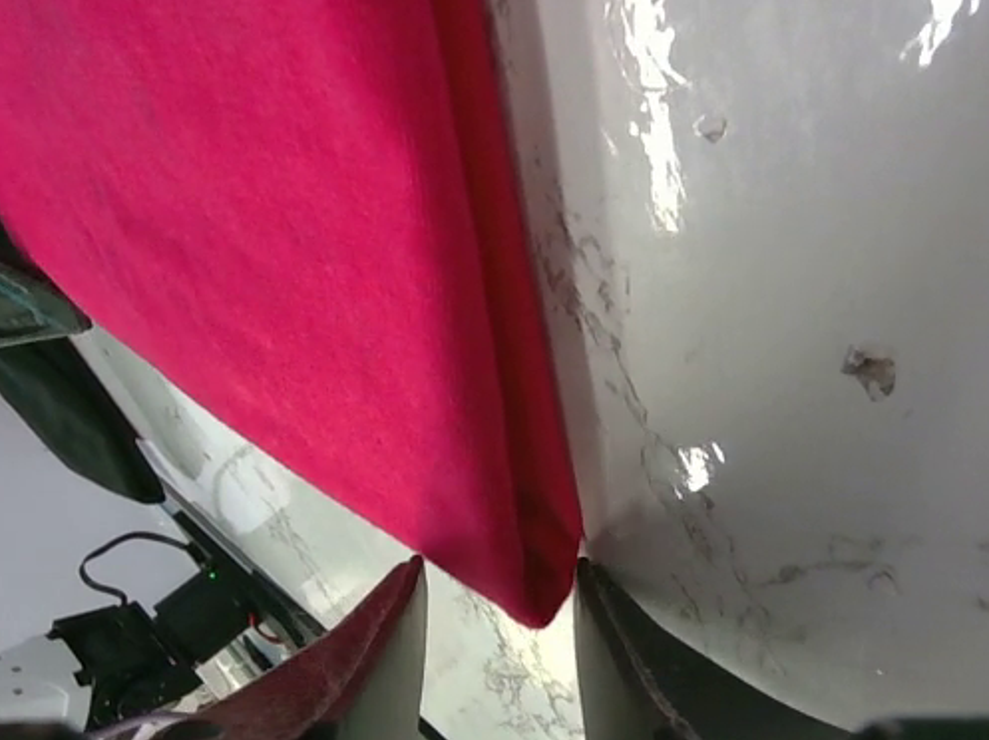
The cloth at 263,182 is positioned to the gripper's left.
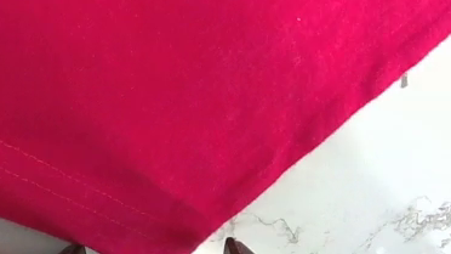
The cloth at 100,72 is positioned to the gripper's left.
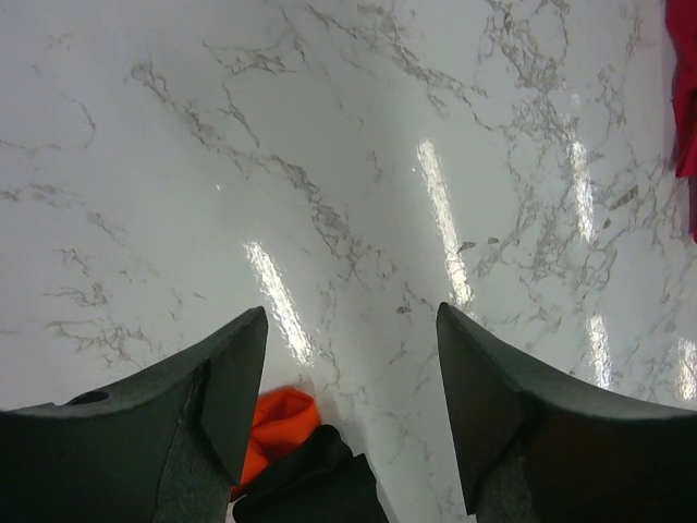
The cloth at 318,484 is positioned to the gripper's left.
